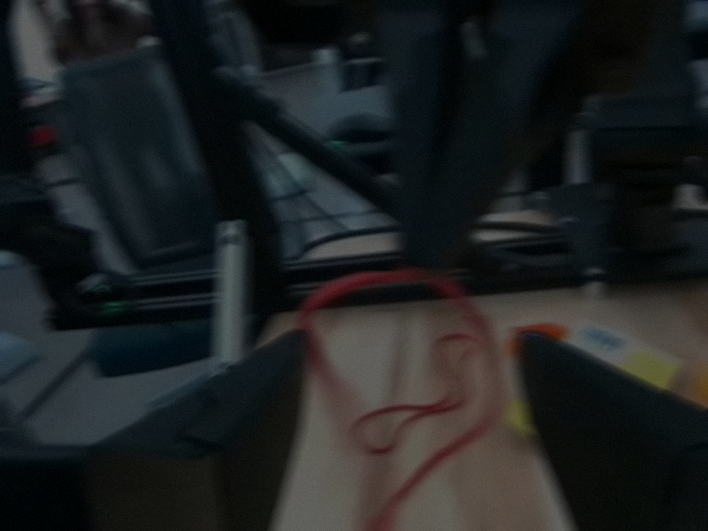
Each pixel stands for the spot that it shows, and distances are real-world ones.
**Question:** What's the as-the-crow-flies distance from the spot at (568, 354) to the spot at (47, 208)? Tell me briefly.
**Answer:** Around 0.557 m, point to point.

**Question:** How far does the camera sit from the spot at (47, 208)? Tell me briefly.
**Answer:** About 0.506 m from the camera.

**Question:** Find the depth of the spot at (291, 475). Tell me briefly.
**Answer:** I'd say 0.318 m.

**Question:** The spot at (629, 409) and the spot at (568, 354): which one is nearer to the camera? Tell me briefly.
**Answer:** The spot at (629, 409), it seems.

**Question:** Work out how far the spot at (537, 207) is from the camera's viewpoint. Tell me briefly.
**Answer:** I'd say 0.563 m.

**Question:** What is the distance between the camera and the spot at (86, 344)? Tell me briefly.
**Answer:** Roughly 2.228 m.

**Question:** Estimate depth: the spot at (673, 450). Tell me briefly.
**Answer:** It's about 0.057 m away.

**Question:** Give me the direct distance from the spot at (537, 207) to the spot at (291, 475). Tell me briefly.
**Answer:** They're about 0.414 m apart.

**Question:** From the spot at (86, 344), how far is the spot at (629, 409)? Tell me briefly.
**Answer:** Looks like 2.530 m.

